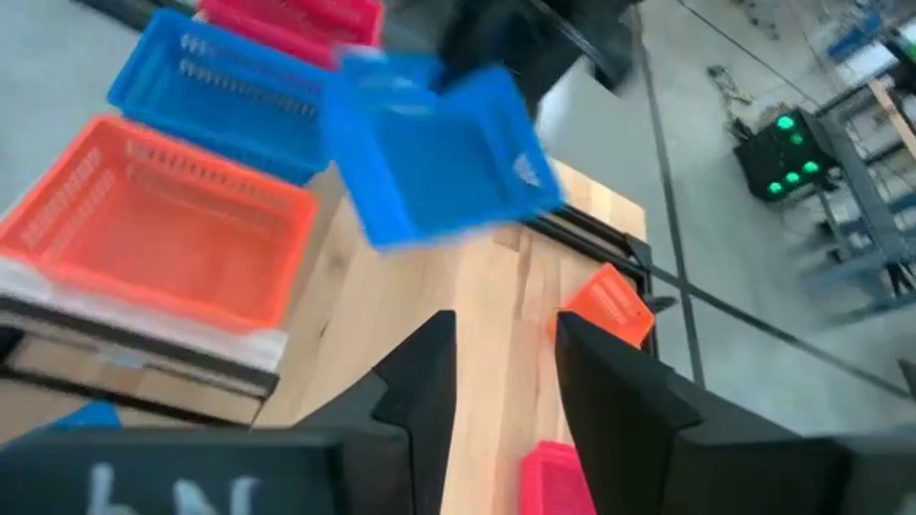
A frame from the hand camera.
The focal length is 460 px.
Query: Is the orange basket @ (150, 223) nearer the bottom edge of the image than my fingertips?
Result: No
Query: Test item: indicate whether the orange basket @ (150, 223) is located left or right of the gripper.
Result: Left
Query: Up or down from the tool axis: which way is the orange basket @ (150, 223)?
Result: Down
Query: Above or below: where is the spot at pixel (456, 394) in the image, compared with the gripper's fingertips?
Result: Below
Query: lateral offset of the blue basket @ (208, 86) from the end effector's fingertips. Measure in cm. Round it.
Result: 22 cm to the left
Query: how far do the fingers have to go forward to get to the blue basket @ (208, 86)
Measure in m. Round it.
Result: 0.32 m
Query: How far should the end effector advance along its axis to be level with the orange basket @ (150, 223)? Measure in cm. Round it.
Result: 22 cm
